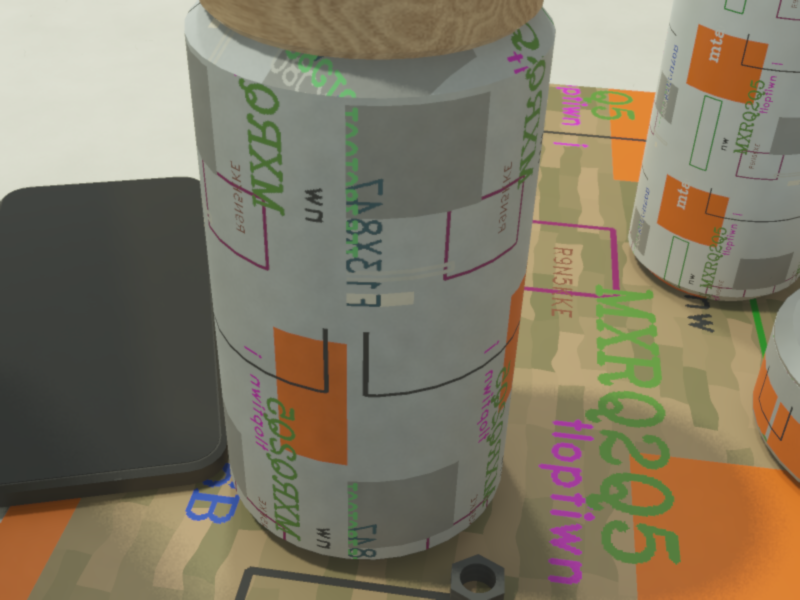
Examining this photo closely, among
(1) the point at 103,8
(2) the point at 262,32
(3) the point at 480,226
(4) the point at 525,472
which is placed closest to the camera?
(2) the point at 262,32

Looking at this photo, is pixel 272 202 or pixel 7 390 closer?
pixel 272 202

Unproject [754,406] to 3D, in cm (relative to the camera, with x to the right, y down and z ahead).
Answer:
(10.5, 3.2, 29.6)

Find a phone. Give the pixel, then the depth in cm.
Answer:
(106, 341), 30.9 cm

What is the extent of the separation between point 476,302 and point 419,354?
0.016 meters

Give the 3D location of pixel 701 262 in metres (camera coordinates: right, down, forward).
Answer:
(0.101, -0.013, 0.336)

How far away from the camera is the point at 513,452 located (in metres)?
0.287

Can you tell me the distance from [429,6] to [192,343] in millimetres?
169

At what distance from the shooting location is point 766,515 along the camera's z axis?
0.270 meters

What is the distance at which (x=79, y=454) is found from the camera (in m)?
0.270

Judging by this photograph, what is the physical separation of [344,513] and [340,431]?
0.087 ft

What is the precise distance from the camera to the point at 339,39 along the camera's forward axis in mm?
171

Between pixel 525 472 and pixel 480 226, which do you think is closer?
pixel 480 226

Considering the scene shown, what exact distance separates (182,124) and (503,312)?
269 millimetres

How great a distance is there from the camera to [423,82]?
0.577 feet

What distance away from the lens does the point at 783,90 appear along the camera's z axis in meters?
0.296

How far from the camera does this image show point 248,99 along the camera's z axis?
0.596 ft

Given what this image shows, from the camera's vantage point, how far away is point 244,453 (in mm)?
246
